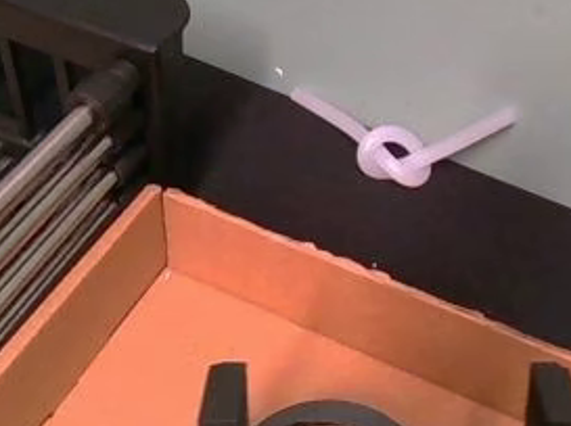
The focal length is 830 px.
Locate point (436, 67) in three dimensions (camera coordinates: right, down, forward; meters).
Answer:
(0.060, -0.058, 0.319)

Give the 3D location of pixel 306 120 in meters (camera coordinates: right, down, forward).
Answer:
(0.010, -0.041, 0.363)

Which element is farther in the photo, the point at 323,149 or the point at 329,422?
the point at 323,149

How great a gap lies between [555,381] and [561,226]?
163 mm

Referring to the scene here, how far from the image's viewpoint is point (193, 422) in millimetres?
264

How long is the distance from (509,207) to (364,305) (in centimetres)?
9.7

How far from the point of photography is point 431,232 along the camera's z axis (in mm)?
320

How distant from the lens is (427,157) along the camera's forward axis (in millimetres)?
330

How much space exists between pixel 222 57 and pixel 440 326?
0.597ft

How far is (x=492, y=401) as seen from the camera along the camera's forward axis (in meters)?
0.27

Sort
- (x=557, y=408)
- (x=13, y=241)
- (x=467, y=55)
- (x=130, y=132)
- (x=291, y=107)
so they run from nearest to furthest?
1. (x=557, y=408)
2. (x=13, y=241)
3. (x=130, y=132)
4. (x=467, y=55)
5. (x=291, y=107)

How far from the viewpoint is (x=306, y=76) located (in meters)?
0.36

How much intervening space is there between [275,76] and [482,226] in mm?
117

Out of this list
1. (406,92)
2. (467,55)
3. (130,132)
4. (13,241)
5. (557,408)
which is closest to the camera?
(557,408)

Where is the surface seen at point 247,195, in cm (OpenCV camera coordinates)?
(-1.4, -0.7, 33.1)

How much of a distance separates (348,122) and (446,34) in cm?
6.5

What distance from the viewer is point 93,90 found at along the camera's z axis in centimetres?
24.5

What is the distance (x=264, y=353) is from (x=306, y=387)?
0.02 metres

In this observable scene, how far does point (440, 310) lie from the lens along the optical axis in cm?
25.1

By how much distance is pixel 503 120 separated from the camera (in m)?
0.32

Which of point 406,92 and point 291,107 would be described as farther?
point 291,107

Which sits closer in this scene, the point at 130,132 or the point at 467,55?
the point at 130,132

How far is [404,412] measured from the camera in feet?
0.88
